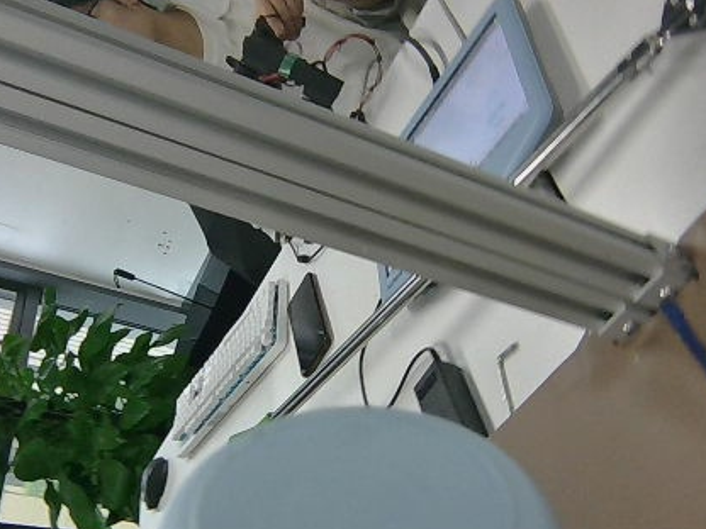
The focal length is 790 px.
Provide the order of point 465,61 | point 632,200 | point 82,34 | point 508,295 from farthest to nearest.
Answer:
point 465,61, point 632,200, point 508,295, point 82,34

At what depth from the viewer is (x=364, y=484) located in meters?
0.122

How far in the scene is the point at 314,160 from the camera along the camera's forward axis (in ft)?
1.252

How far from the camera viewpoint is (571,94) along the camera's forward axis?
76.0cm

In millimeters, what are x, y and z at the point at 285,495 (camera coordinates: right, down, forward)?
(-10, 36, 120)

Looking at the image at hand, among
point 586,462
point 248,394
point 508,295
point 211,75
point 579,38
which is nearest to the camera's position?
point 211,75

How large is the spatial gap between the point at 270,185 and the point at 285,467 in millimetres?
270

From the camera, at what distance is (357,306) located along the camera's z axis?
40.20 inches

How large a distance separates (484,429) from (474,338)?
9.9cm

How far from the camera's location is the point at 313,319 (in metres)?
1.103

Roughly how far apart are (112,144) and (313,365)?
0.731 metres

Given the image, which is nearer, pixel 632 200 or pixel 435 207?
pixel 435 207

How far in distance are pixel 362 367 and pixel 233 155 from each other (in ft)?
2.045

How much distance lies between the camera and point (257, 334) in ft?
4.011

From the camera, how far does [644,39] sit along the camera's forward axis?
65.5 centimetres

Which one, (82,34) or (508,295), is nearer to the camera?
(82,34)

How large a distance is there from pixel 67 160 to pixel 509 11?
0.592 meters

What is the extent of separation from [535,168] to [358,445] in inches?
24.37

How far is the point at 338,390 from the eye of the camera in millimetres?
1007

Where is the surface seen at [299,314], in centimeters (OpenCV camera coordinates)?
(-7.8, 7.3, 114.5)

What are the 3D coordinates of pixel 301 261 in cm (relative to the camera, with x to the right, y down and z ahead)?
(-8.1, -0.4, 123.1)

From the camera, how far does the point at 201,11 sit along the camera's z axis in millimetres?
1474

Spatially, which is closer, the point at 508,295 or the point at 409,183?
the point at 409,183
